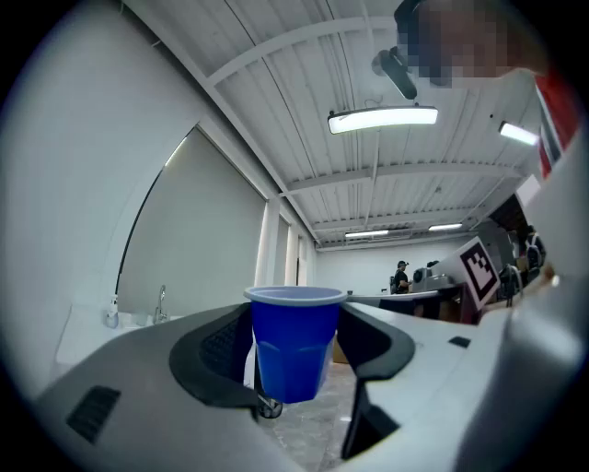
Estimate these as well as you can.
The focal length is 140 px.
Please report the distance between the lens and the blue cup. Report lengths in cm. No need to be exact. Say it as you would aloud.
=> Six centimetres.
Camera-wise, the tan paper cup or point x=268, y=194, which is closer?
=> Tan paper cup not found.
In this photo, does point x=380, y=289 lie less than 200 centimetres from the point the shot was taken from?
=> Nope.
